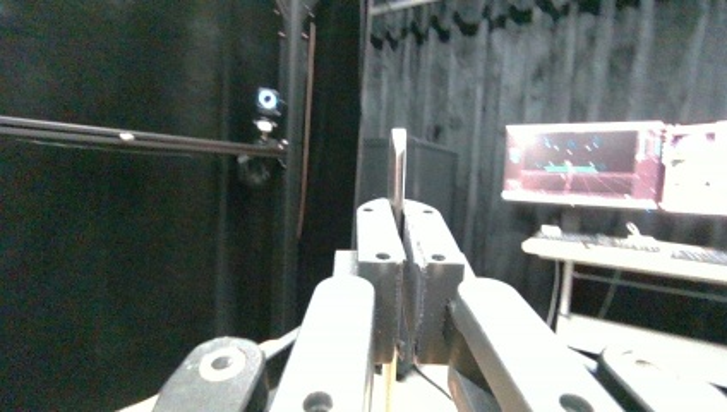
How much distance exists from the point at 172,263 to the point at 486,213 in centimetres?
156.5

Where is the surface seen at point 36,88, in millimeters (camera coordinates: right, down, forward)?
(-793, -285, 901)

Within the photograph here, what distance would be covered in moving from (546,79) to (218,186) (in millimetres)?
1632

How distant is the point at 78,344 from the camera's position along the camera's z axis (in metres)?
1.03

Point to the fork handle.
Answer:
(396, 169)

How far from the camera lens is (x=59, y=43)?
36.76 inches

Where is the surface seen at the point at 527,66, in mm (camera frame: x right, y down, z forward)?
(848, -720, 1914)

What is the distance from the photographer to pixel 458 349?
72 mm

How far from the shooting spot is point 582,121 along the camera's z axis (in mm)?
1770

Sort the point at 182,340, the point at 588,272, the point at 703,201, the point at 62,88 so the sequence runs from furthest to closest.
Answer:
the point at 588,272, the point at 703,201, the point at 182,340, the point at 62,88

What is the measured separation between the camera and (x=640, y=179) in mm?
1499

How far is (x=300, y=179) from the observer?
161.5cm

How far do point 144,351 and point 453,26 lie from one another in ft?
7.03

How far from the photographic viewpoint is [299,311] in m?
1.69

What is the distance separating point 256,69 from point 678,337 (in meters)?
2.02

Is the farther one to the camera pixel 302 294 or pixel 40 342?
pixel 302 294

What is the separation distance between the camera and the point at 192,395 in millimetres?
48

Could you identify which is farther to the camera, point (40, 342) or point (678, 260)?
point (678, 260)
